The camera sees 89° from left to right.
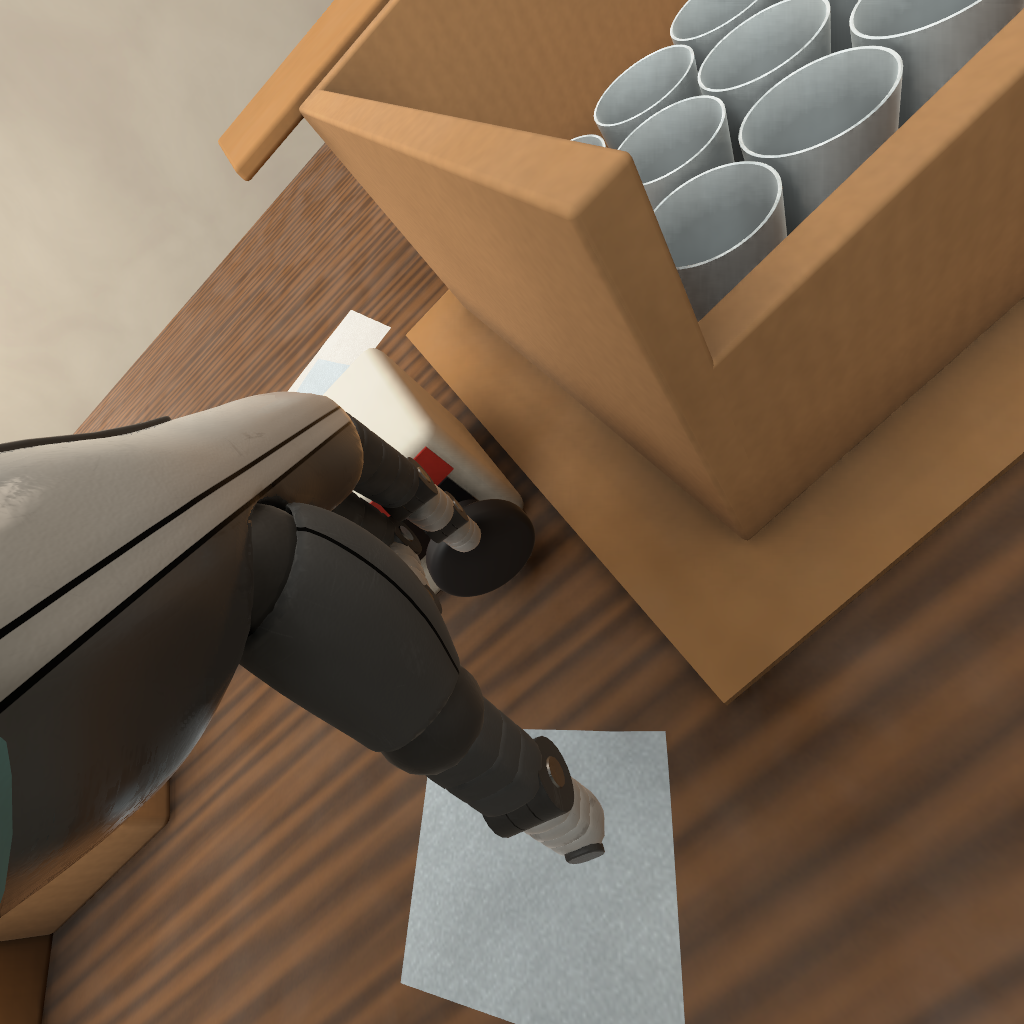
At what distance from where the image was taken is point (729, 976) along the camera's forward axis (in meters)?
0.164

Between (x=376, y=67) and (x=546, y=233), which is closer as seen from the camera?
(x=546, y=233)

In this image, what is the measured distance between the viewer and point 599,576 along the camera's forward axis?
251mm

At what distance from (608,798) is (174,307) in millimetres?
2152

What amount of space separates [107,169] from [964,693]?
2.172 meters

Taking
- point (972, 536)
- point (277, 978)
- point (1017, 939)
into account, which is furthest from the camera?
point (277, 978)

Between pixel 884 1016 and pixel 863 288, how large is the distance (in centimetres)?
20.3

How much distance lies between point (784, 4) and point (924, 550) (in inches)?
9.50

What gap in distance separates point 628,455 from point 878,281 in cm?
12.9

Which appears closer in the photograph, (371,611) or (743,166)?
(371,611)

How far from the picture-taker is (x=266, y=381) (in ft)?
1.953

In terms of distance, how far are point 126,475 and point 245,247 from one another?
3.514 feet

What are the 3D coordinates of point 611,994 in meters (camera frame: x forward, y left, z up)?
(0.178, -0.034, -0.166)

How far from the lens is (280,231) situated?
0.845 metres

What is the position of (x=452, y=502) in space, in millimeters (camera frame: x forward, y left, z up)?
(190, 22, 3)

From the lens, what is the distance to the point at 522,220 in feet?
0.398

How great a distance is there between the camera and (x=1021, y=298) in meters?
0.195

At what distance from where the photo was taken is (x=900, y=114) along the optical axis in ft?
0.666

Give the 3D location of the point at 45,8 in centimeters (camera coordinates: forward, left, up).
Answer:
(130.2, 116.9, 126.2)

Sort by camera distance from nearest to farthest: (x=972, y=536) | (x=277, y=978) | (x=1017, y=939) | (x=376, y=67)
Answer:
(x=1017, y=939) → (x=972, y=536) → (x=277, y=978) → (x=376, y=67)

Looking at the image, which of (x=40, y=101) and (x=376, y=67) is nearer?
(x=376, y=67)

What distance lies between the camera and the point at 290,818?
0.292 m

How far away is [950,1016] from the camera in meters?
0.137
